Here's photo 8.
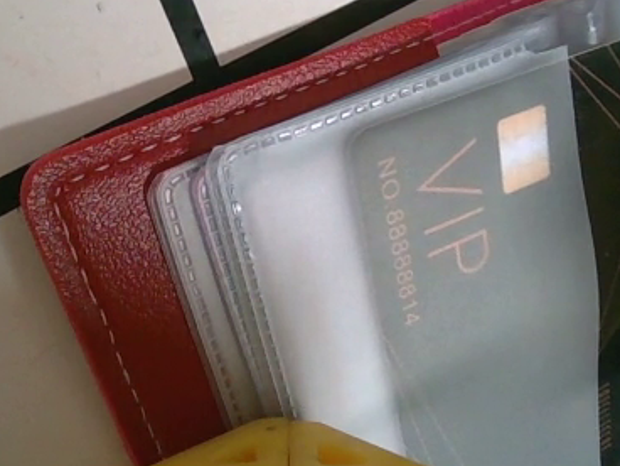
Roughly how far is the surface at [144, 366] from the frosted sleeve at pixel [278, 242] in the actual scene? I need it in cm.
~2.3 cm
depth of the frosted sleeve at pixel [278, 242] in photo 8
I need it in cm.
~8.2 cm
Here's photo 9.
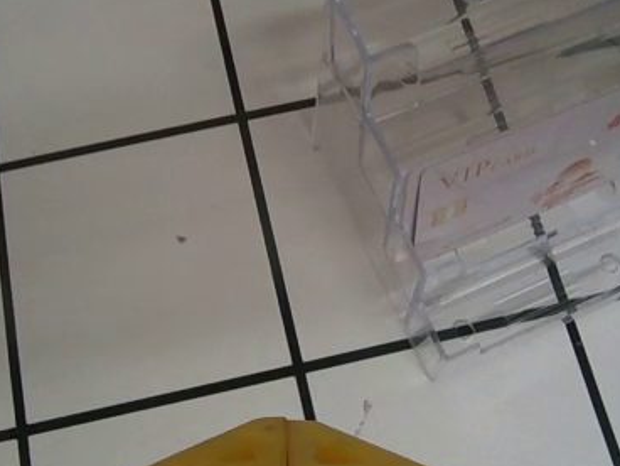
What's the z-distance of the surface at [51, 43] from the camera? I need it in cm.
~26.9 cm
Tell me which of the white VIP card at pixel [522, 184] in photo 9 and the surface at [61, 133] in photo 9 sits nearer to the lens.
The white VIP card at pixel [522, 184] in photo 9
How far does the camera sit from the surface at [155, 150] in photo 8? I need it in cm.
~7.6 cm
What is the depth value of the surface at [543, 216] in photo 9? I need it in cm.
~25.6 cm
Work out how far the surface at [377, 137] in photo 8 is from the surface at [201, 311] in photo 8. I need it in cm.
~3.1 cm
